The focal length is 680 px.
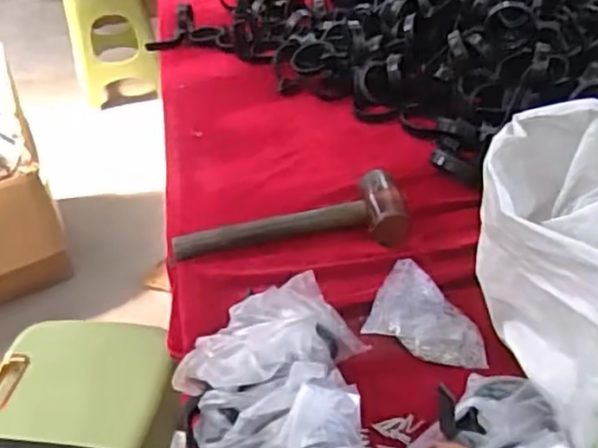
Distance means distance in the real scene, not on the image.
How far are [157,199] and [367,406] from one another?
1.544 meters

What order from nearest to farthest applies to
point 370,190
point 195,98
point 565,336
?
1. point 565,336
2. point 370,190
3. point 195,98

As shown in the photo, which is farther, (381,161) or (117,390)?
(117,390)

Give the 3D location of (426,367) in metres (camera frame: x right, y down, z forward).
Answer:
(0.128, 0.144, 0.685)

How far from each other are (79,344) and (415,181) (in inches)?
24.68

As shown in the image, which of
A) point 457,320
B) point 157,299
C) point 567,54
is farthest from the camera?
point 157,299

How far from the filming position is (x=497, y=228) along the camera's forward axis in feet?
2.066

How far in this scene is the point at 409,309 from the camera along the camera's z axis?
73.1 cm

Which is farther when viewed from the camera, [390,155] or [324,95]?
[324,95]

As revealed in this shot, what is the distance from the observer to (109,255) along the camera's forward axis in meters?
2.026

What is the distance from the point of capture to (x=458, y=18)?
110.8cm

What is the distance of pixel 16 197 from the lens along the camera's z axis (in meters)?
1.735

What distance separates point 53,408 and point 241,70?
26.77 inches

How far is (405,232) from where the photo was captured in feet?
2.868

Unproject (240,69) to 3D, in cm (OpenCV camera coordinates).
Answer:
(-11.1, -29.2, 129.1)

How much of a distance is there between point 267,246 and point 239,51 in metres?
0.640

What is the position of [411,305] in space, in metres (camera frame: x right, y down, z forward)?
(0.121, 0.088, 0.733)

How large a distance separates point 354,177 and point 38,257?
1.126 metres

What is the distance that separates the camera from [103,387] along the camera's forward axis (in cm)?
112.6

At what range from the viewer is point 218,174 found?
3.285ft

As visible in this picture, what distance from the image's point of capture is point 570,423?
585 mm

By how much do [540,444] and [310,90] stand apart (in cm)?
72.9

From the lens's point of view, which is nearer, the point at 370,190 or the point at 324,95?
the point at 370,190
